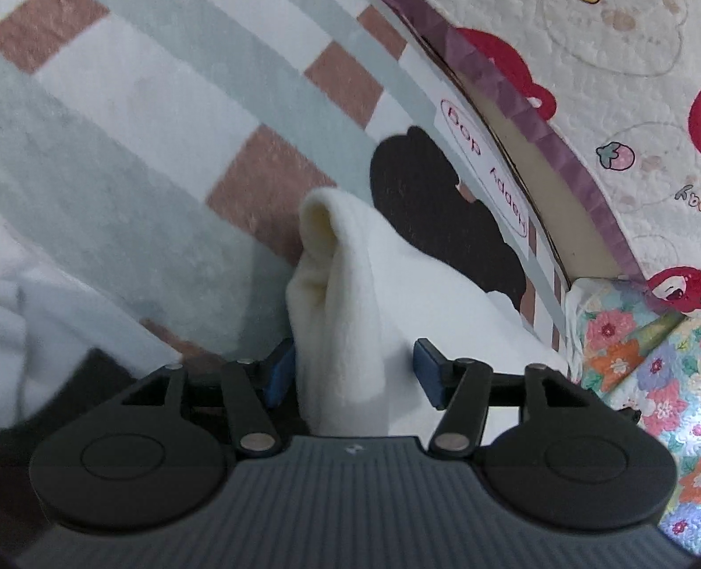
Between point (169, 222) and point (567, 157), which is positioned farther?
point (567, 157)

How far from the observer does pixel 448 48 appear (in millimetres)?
361

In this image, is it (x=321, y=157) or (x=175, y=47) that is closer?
(x=175, y=47)

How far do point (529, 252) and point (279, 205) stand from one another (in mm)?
459

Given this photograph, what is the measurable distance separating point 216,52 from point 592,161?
0.57 meters

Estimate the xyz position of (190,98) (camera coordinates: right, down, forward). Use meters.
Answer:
(-0.085, -0.097, 0.139)

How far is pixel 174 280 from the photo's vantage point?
12.8 centimetres

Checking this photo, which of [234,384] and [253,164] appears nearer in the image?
[234,384]

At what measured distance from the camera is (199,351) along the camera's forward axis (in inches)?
5.17

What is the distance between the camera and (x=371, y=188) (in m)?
0.23

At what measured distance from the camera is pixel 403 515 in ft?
0.15

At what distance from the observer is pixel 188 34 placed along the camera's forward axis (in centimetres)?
13.6

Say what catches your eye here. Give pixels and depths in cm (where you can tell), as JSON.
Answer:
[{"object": "white fleece garment", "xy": [344, 283]}, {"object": "checked bedspread", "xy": [127, 129], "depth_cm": 11.5}]

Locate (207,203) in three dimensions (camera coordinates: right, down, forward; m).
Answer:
(-0.068, -0.038, 0.143)

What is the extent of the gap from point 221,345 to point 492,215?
1.185ft

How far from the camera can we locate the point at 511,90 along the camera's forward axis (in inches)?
15.20

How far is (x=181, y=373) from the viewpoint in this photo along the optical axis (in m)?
0.09

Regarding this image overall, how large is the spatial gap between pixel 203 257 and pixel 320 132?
0.380 ft
